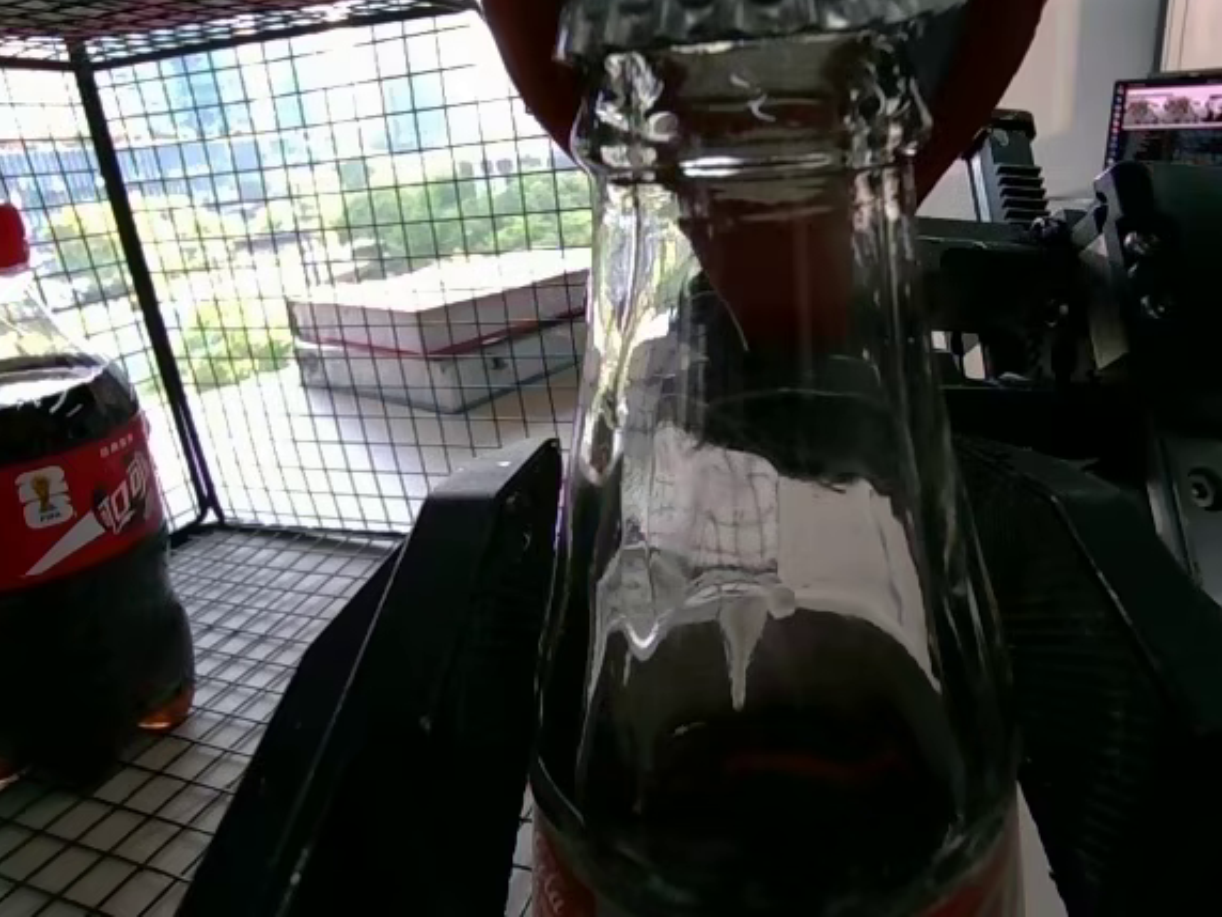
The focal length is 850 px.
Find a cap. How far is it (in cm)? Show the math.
Location: (7, 227)
Opposite edges: (10, 206), (10, 268)
Span in the image = 268 − 206 = 62 px
Actual span ≈ 1.5 cm
Distance from the camera = focal length × actual span / span in the image = 850 × 1.5 / 62 = 20.6 cm
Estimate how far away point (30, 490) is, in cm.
19.5
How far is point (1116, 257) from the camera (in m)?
0.12
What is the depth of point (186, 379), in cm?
37.5
